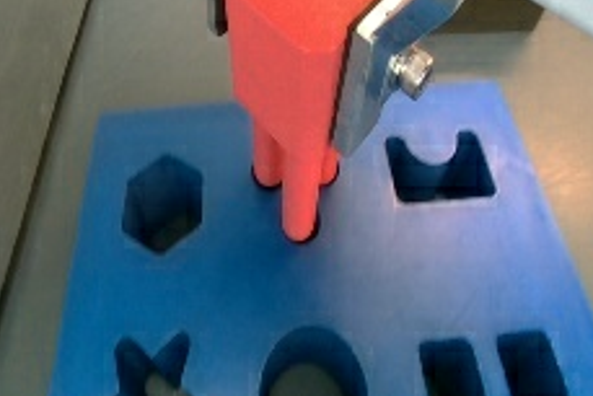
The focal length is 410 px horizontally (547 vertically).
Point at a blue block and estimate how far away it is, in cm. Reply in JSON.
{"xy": [451, 317], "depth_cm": 17.3}
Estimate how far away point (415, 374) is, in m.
0.163
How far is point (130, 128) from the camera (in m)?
0.225
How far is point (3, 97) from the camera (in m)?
0.259
